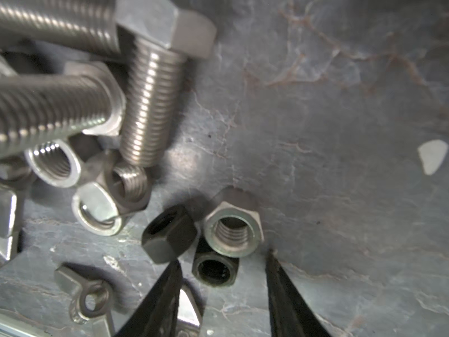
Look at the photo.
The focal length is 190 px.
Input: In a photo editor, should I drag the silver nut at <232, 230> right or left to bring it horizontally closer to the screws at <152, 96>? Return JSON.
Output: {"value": "left"}
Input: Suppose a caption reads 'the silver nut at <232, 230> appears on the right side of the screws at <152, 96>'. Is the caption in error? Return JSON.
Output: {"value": "no"}
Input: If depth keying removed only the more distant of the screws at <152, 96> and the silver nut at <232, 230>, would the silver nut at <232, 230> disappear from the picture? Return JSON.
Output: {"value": "yes"}
